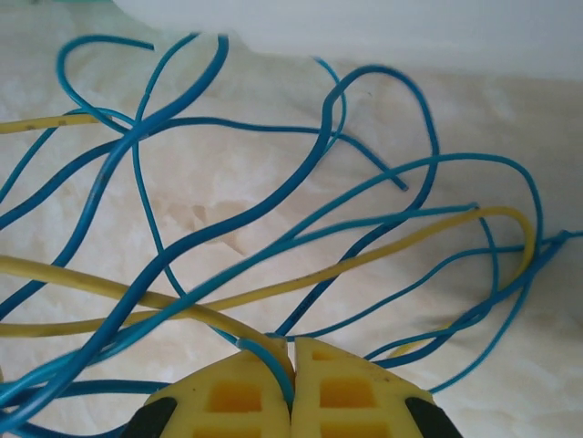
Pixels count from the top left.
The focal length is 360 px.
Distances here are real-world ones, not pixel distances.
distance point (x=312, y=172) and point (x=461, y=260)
7.8 centimetres or so.

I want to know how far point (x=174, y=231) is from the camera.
Its depth is about 21.5 centimetres.

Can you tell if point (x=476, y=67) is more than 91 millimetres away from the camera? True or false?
true

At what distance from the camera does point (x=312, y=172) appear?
That's 17.7 centimetres.

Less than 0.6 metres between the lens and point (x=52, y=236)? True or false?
true

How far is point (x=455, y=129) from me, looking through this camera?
Somewhere near 14.9 centimetres.

